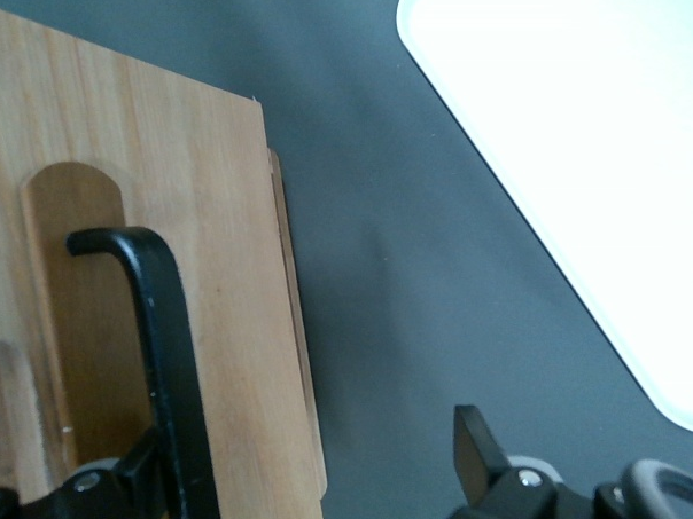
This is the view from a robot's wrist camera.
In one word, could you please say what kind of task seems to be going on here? Manipulation
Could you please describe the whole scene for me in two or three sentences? A light wooden object with a rounded slot or recess fills the left side, with a curved black bar in front of it. A bright white panel with rounded corners sits at the upper right, against a plain grey-blue surface. Black mechanical parts with visible screws reach in along the bottom edge.
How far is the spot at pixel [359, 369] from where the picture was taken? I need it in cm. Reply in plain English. The spot at pixel [359, 369] has a depth from the camera of 40.1 cm.
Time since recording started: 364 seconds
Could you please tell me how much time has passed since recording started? 364 seconds
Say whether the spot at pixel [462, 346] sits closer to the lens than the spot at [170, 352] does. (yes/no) No.
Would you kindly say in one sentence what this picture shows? It shows a close view of a pale wooden object and a bright white panel on a grey-blue surface, with black mechanical parts at the bottom edge.
